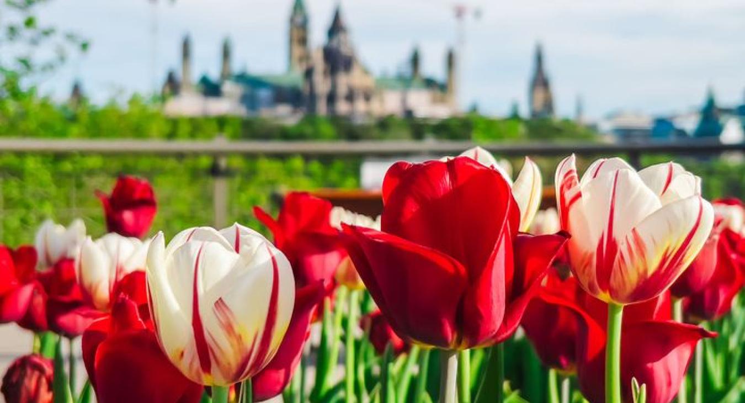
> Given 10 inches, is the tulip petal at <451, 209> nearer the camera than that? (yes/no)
No
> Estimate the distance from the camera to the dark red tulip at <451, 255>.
Roughly 25.6 inches
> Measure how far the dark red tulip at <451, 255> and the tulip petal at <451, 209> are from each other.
Roughly 0.7 inches
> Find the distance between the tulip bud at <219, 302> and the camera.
Roughly 24.4 inches
